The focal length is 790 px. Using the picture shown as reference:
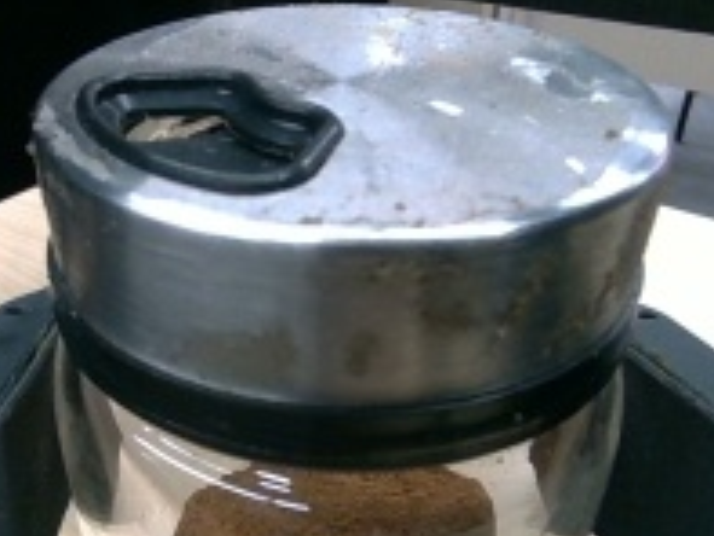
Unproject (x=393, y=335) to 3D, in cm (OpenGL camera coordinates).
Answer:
(0.2, -0.4, -4.8)

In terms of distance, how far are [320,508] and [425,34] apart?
1.70 inches

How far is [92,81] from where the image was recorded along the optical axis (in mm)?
62

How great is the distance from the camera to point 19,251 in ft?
1.52

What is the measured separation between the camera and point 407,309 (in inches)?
1.87

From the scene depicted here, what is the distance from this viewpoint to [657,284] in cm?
46.4

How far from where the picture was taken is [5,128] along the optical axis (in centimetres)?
120.8

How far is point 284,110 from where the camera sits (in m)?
0.06

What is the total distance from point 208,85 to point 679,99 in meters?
2.60

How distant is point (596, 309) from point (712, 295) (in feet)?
1.44

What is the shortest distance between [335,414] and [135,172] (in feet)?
0.07

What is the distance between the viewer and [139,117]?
0.196 feet

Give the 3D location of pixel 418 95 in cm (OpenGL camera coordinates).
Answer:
(0.4, 1.3, -6.2)

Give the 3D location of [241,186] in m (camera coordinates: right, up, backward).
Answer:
(-0.007, 0.005, -0.048)

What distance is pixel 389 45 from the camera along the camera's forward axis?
0.232 ft

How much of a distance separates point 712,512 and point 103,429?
53mm

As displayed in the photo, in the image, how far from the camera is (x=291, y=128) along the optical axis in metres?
0.06
